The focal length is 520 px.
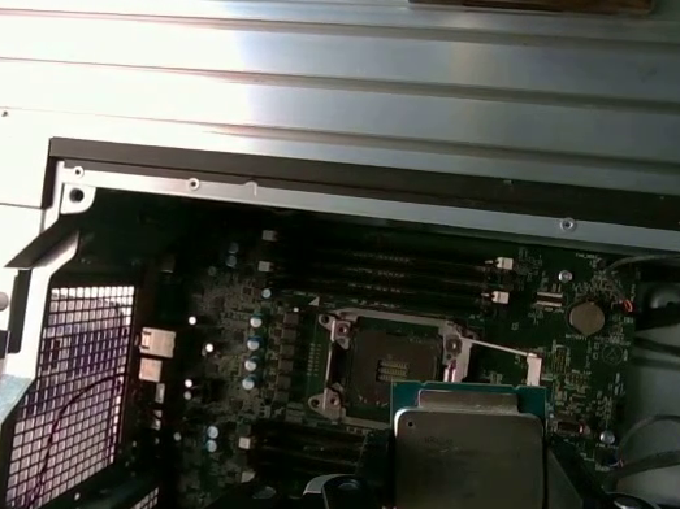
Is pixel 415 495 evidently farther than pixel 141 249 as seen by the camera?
No

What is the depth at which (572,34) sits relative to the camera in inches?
13.25

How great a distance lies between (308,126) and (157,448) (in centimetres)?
24.2

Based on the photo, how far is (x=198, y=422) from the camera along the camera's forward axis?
1.129 feet

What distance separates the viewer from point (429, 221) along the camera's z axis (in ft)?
0.60

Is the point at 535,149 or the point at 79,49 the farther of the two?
the point at 79,49

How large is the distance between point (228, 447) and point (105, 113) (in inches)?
10.34

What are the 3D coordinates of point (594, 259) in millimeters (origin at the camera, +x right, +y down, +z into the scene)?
(155, 3, 312)

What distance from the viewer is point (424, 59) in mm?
352

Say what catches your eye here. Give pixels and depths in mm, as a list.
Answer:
- cpu (468, 471): 140 mm

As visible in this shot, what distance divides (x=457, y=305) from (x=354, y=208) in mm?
159

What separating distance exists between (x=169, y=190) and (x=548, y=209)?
5.49 inches

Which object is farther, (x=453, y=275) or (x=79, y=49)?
(x=79, y=49)

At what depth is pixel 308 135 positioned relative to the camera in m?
0.36

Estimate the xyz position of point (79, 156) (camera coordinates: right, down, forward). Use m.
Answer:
(-0.104, -0.039, 0.205)

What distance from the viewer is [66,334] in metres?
0.26

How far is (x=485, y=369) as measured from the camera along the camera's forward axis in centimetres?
31.9

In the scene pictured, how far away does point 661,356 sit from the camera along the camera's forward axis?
318 millimetres
